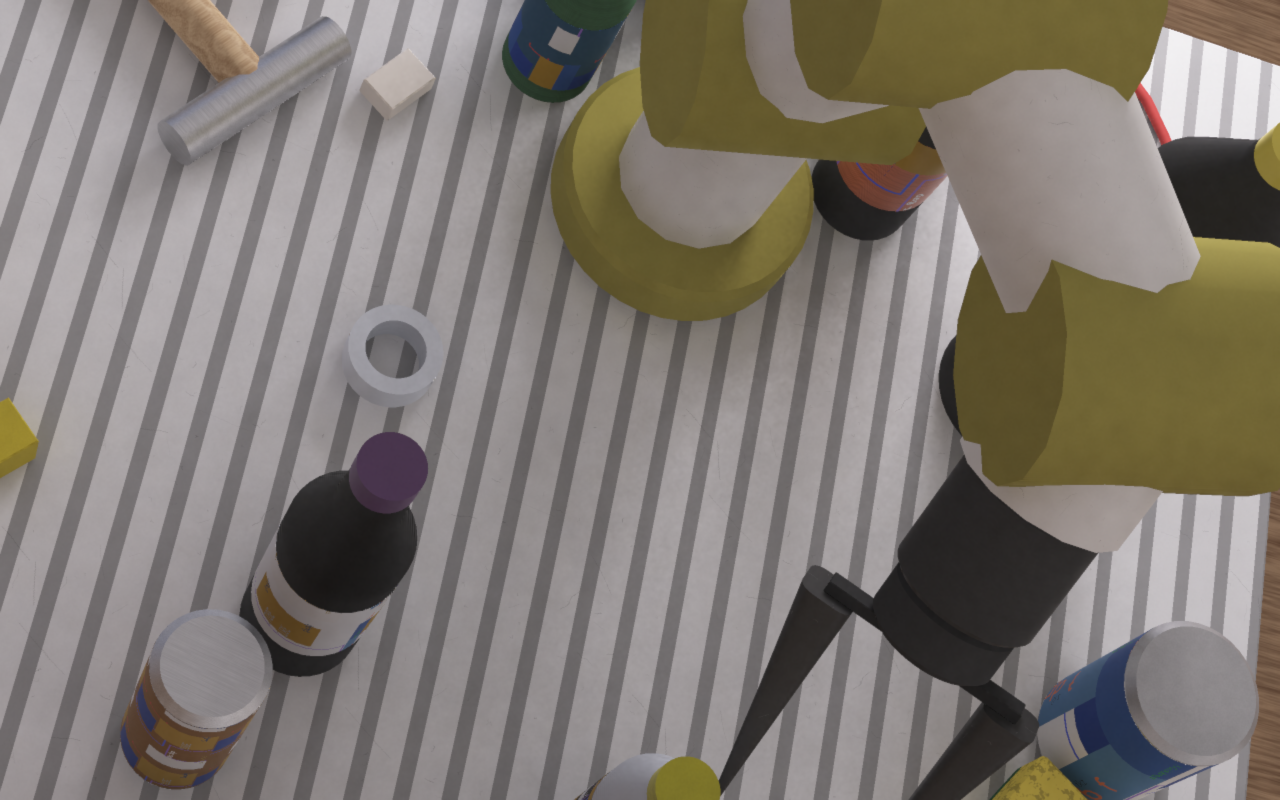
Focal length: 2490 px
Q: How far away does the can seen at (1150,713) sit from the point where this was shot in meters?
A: 1.22 m
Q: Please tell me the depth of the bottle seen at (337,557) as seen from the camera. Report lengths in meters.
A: 1.07 m
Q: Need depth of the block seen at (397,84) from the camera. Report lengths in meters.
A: 1.33 m
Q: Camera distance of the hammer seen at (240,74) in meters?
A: 1.30 m
